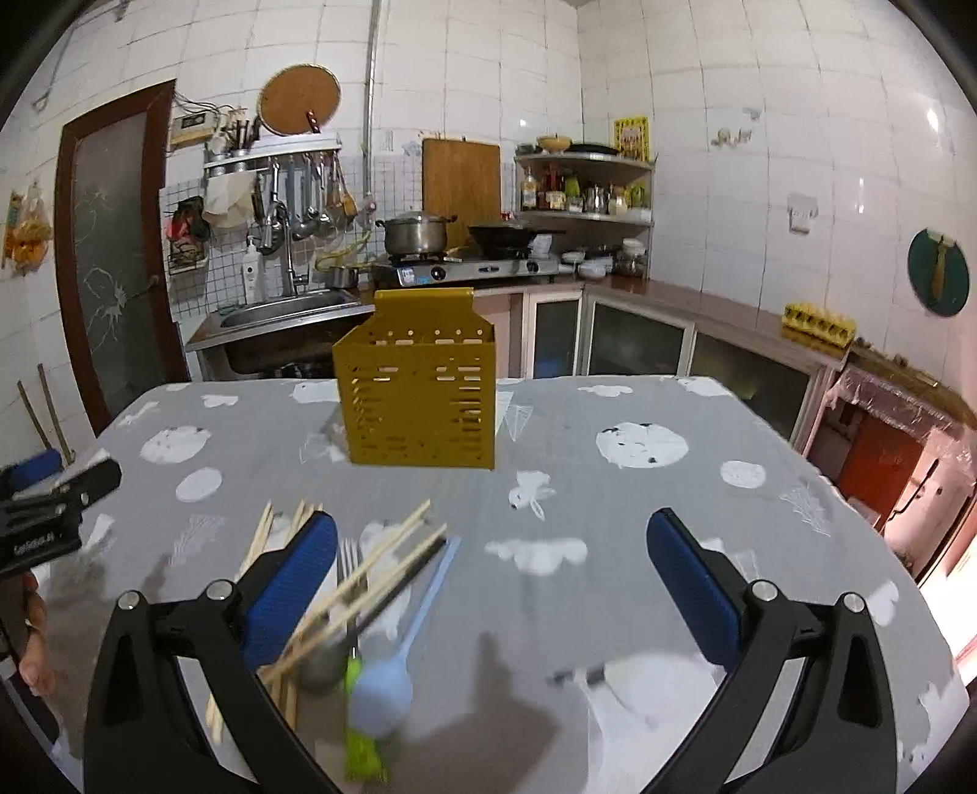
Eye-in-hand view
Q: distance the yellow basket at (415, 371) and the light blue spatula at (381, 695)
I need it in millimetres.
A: 264 mm
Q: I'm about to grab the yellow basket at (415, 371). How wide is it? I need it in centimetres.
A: 14.8 cm
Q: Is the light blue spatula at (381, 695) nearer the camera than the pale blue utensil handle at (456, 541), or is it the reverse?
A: the light blue spatula
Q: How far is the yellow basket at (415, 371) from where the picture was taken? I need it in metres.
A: 0.337 m
